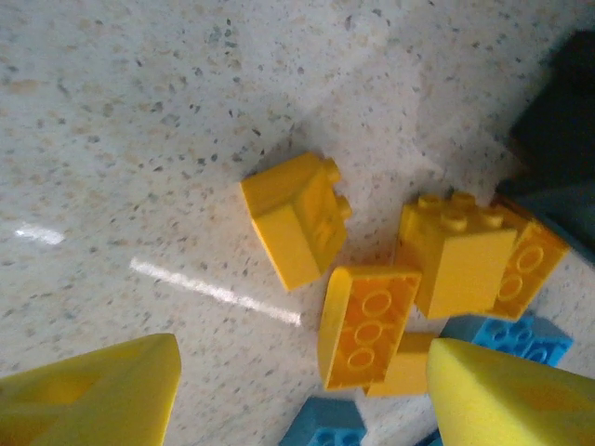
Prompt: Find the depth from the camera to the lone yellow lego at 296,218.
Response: About 10.9 centimeters.

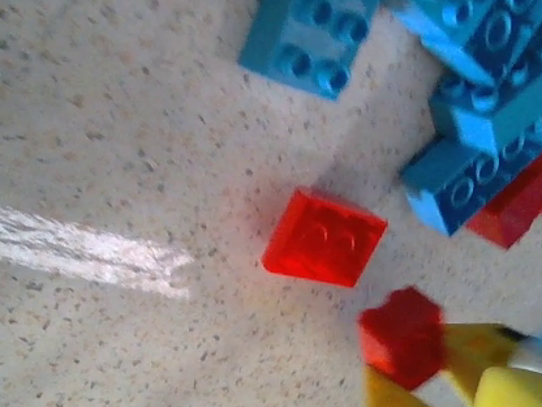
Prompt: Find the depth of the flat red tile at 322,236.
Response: About 19.8 centimeters.

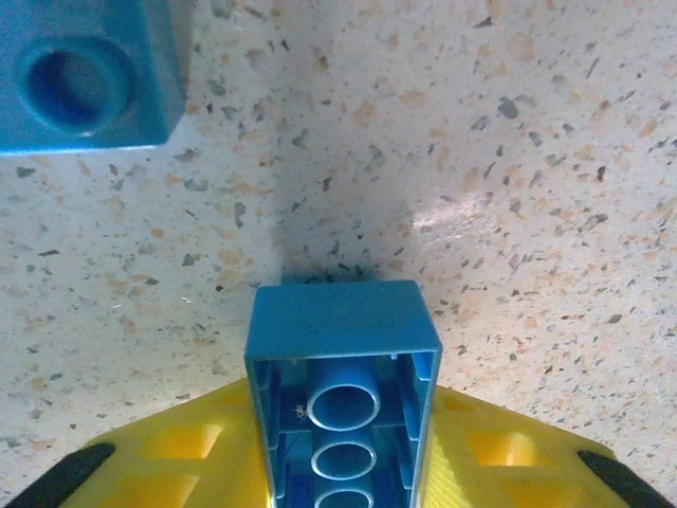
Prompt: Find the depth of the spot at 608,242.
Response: About 9.9 centimeters.

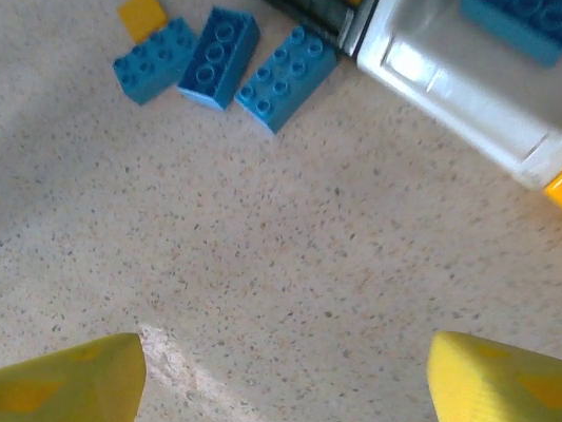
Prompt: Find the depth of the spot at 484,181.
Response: About 23.6 centimeters.

